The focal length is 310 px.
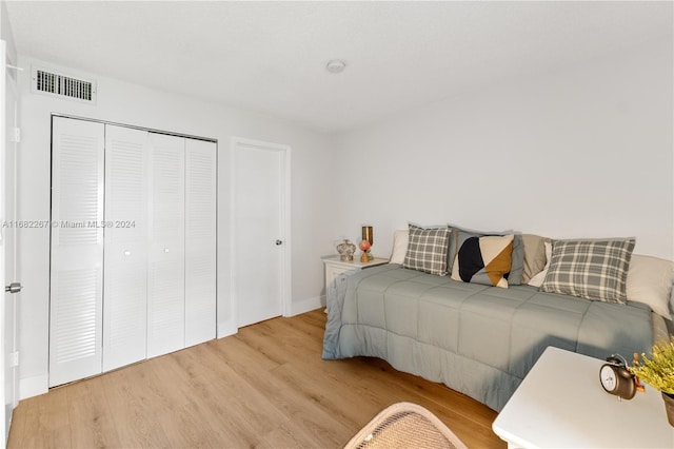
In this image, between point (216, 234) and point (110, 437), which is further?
point (216, 234)

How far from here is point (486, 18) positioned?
183cm

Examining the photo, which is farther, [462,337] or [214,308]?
[214,308]

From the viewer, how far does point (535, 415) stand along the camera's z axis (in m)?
0.85

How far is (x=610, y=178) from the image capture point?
7.55ft

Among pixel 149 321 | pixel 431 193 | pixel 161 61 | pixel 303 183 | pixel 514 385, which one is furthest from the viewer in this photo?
pixel 303 183

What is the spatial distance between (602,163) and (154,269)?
12.5ft

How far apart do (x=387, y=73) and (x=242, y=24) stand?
118cm

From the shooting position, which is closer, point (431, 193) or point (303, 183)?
point (431, 193)

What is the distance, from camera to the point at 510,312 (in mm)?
1840

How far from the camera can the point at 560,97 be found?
2.51 m

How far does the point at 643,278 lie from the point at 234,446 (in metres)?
2.72

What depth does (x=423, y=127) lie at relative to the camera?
3418 millimetres

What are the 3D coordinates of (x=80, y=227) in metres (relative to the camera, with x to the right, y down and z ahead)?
(-2.01, 0.02, 2.39)

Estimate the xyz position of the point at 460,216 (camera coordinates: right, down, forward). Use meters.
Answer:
(1.27, -0.08, 3.13)

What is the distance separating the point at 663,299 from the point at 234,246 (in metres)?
3.42

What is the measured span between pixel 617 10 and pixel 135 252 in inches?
149

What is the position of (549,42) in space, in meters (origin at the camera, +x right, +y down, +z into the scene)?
(1.46, -1.25, 2.10)

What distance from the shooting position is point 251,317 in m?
3.52

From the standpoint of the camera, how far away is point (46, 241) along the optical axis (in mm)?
2248

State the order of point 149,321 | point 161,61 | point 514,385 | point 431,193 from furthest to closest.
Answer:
point 431,193, point 149,321, point 161,61, point 514,385

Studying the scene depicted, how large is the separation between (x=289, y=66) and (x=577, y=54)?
215 centimetres

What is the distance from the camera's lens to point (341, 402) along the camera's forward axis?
2053 mm
